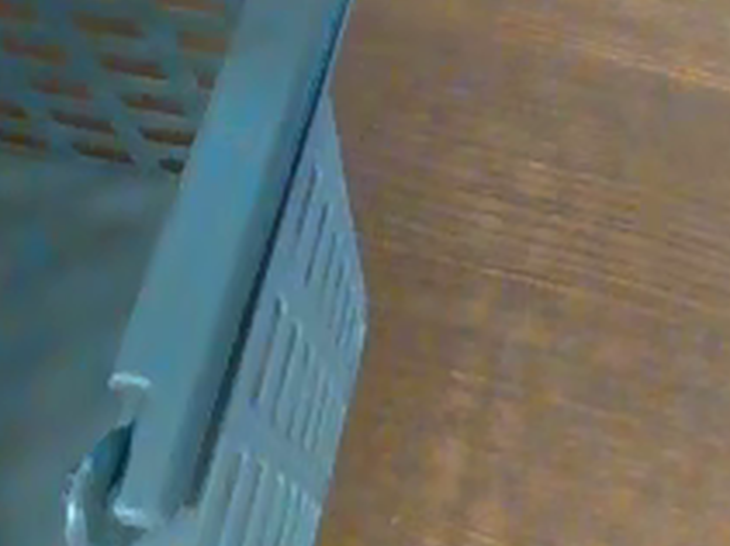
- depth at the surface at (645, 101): 18.9 inches
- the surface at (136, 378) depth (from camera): 6.9 inches
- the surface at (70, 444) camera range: 17.8 inches
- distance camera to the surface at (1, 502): 17.7 inches
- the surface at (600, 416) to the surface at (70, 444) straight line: 8.1 inches
